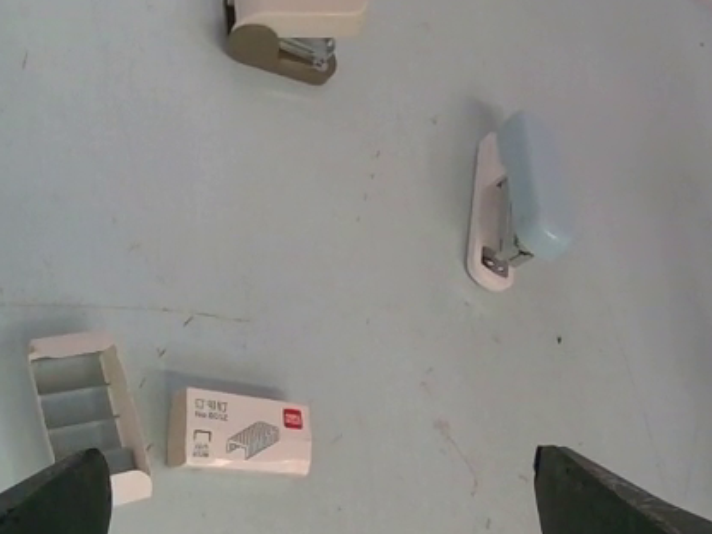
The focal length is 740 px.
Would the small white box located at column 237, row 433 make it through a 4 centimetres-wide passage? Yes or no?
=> Yes.
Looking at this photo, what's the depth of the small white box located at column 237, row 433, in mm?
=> Estimated at 285 millimetres.
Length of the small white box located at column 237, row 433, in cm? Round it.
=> 6 centimetres, roughly.
